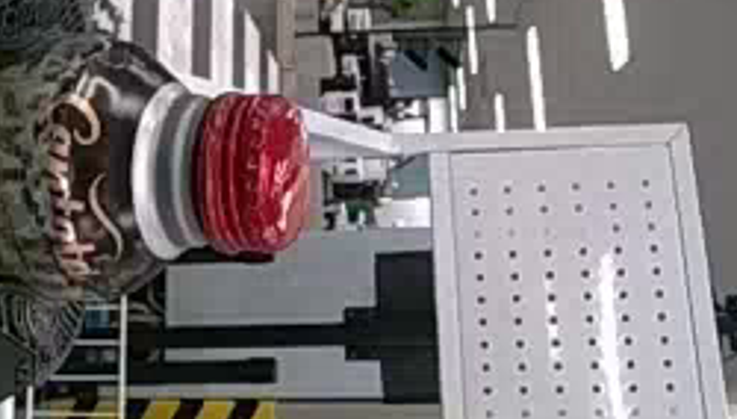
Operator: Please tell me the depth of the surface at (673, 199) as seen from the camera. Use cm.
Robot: Maybe 48.9 cm.
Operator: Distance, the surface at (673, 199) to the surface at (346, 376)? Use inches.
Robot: 66.6 in
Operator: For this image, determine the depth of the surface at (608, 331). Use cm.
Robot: I'd say 47.9 cm.
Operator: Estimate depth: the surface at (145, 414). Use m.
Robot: I'd estimate 2.001 m.
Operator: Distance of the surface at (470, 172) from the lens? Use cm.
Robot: 49.3 cm.
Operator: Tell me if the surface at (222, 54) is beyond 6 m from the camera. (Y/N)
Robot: N
